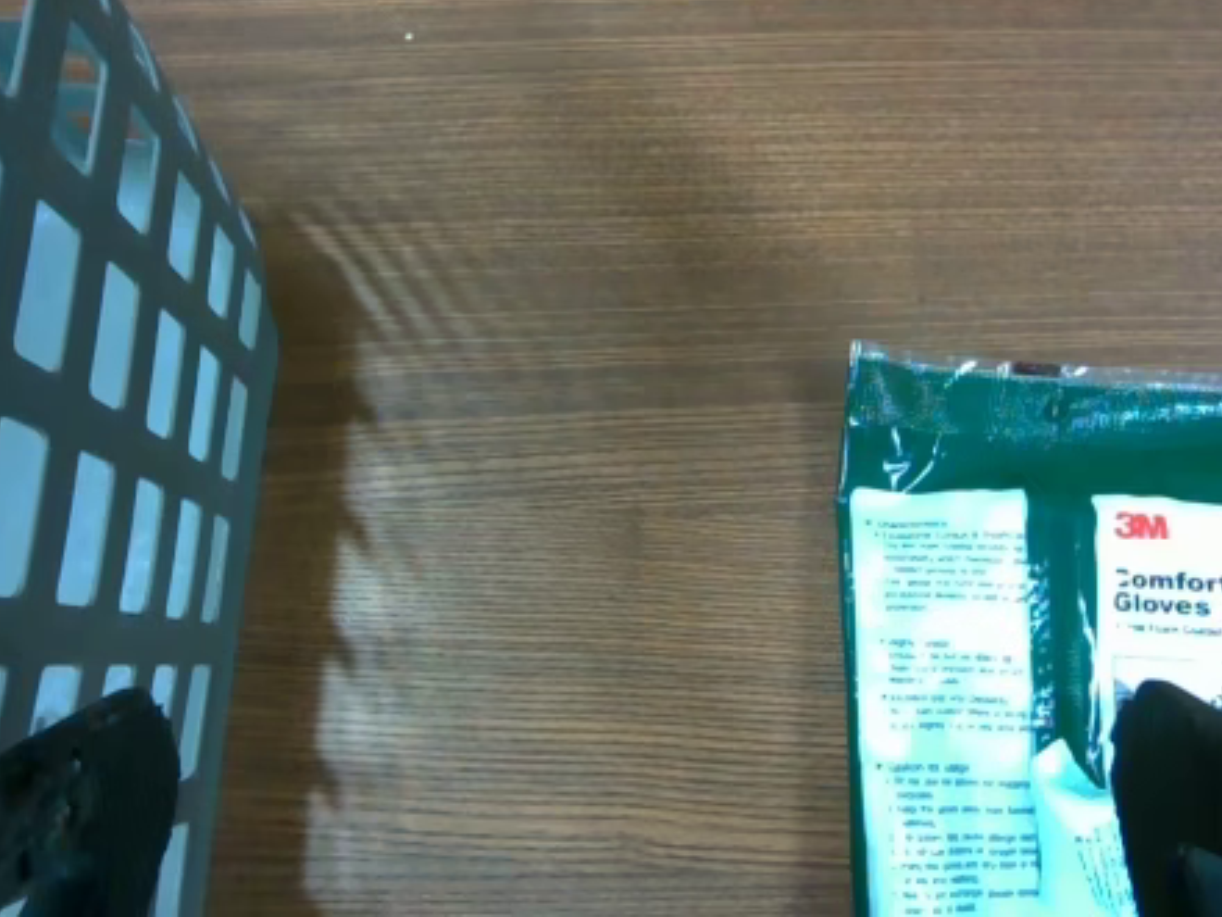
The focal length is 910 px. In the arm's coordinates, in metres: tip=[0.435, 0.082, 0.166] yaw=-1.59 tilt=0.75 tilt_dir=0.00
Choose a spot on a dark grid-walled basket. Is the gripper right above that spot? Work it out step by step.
Dark grid-walled basket: at (18, 323)
Going straight down, the gripper lands at: (653, 706)
Offset right in the picture ≈ -0.102 m
Offset up in the picture ≈ 0.060 m
Picture right, in the arm's axes = (cos(yaw), sin(yaw)) = (cos(-1.59), sin(-1.59)) = (-0.019, -1.000)
Picture up, in the arm's axes = (-sin(yaw), cos(yaw)) = (1.000, -0.019)
Move = offset right × picture right + offset up × picture up = -0.102 × (-0.019, -1.000) + 0.060 × (1.000, -0.019) = (0.062, 0.101) m
Target = tip + move = (0.435, 0.082) + (0.062, 0.101) = (0.497, 0.183) m
Distance to move = √(0.062² + 0.101²) = 0.119 m
Lined up (within 0.02 m)? 0.119 ≥ 0.02, so no
